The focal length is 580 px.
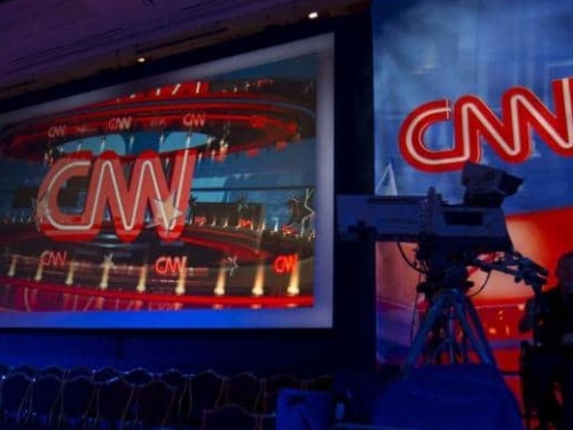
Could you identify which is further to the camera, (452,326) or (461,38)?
(461,38)

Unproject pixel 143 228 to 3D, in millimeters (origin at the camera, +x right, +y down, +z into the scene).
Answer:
(-1288, 124, 5244)

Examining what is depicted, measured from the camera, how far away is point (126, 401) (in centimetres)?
451

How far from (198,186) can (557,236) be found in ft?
9.42

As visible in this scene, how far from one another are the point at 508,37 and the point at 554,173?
3.56ft

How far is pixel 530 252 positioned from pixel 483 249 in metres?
1.61

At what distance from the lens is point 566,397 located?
2.53m

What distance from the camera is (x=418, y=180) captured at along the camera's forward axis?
13.9ft

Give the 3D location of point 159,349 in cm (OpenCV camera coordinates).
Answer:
(-109, 116, 502)

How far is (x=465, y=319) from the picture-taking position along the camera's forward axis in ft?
7.88

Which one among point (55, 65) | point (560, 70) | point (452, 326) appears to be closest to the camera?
point (452, 326)

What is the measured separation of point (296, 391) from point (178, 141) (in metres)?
3.34

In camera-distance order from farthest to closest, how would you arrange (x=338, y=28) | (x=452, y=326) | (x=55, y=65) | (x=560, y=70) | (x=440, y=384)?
(x=55, y=65), (x=338, y=28), (x=560, y=70), (x=452, y=326), (x=440, y=384)

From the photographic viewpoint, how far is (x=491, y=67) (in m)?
4.25

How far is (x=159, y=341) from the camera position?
5034 millimetres

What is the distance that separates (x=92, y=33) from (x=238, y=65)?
5.93 feet

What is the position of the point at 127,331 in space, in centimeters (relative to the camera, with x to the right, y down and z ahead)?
(-141, 103, 514)

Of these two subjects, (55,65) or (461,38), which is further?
(55,65)

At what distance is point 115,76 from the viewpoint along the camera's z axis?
20.5 ft

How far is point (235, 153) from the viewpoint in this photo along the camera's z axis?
5.06m

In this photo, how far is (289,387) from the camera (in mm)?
4082

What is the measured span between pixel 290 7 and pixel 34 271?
11.5 feet

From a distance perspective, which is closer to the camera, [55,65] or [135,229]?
[135,229]
